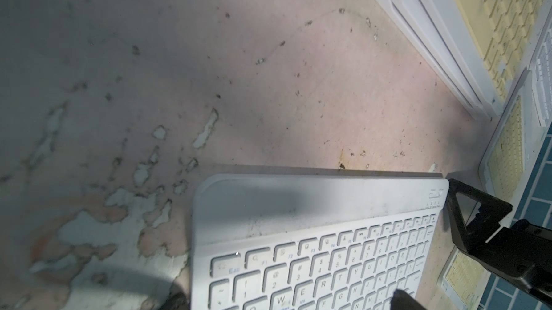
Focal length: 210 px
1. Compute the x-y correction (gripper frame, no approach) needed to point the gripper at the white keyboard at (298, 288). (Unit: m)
right by 0.006 m, then down by 0.025 m
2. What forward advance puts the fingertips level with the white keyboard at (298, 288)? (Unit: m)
0.020 m
